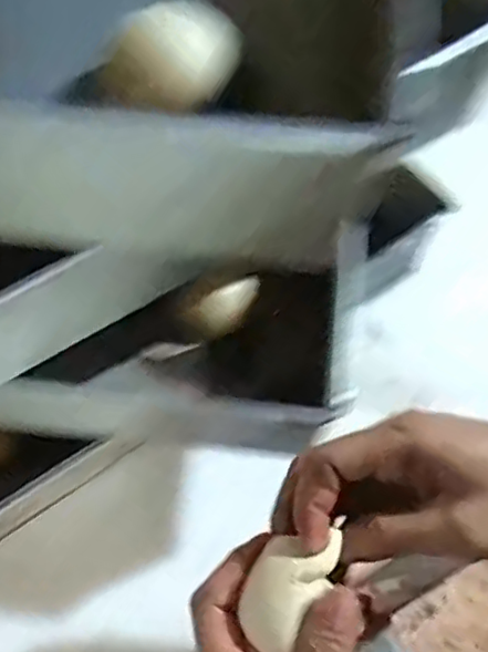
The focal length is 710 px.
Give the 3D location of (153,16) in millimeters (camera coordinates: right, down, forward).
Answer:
(-39, -122, 306)

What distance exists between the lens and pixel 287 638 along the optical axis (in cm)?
27.6

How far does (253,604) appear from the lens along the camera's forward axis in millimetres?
280

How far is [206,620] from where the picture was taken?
287 millimetres

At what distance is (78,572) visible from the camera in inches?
17.27

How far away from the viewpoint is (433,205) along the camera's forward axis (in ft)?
1.62

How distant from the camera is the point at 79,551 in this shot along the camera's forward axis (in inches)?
17.49

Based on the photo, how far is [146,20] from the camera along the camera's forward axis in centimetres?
30.4

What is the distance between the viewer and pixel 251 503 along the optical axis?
0.45 m

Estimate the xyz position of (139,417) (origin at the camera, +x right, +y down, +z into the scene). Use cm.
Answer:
(-5.9, 5.3, 38.9)

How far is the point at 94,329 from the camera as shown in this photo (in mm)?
340

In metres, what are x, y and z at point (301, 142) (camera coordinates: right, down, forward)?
(0.015, -0.052, 0.226)
